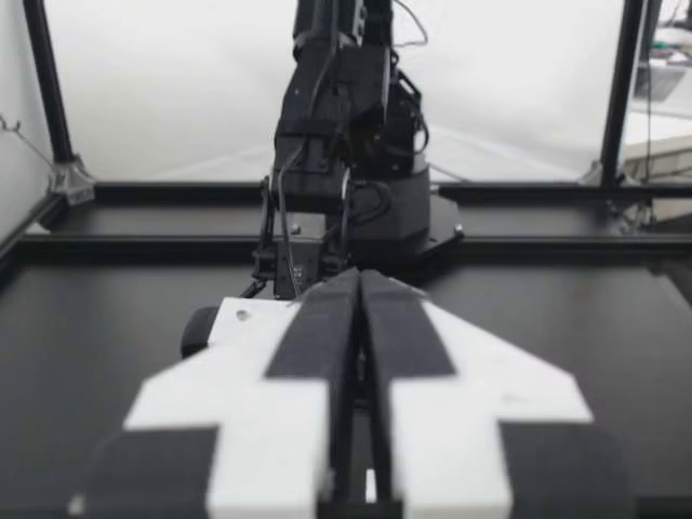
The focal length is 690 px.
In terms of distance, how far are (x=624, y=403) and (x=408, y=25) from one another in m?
0.565

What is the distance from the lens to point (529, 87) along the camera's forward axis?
92.1 cm

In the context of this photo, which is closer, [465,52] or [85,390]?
[85,390]

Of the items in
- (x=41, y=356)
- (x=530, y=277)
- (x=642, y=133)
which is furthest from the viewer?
(x=642, y=133)

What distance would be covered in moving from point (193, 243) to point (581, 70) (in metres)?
0.540

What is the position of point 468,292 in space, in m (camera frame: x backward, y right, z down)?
(-0.708, 0.104, 0.037)

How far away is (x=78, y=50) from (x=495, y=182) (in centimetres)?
57.8

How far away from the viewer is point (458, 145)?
3.216ft

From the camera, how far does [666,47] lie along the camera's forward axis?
5.524ft

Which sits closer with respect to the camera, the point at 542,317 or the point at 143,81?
the point at 542,317

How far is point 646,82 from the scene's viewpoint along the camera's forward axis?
1.290 m

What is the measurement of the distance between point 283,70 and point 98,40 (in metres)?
0.243

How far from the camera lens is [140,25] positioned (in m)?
0.900

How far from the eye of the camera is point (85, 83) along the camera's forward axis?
0.918 metres

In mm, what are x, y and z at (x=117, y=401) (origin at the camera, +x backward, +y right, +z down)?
(-560, -203, 119)

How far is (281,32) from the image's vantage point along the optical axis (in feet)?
3.079

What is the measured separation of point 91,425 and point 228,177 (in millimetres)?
540

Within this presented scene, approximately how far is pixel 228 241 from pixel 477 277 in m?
0.284

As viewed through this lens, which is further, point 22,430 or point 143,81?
point 143,81

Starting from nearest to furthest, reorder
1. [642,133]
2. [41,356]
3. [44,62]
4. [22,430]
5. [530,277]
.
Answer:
[22,430] < [41,356] < [530,277] < [44,62] < [642,133]

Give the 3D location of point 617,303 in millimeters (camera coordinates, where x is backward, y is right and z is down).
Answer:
(-687, 249, 47)

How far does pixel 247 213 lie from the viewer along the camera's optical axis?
889 mm

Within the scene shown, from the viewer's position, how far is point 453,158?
0.991 m
